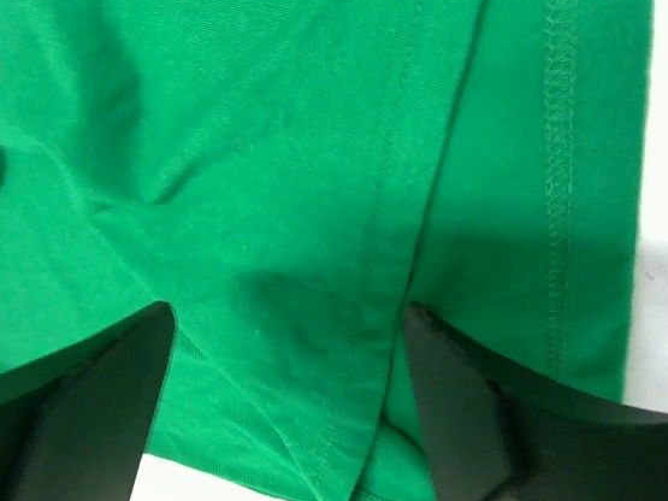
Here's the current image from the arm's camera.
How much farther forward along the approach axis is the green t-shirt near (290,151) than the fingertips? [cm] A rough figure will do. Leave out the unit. 4
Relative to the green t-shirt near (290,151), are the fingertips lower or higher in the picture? lower
